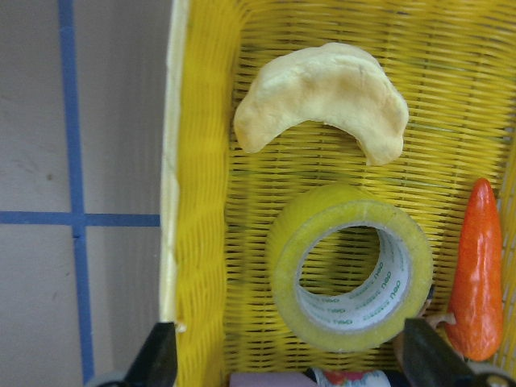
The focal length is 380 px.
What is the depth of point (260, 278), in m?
0.303
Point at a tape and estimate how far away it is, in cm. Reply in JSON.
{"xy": [355, 320], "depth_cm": 27.4}
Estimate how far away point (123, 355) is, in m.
0.319
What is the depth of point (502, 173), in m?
0.297
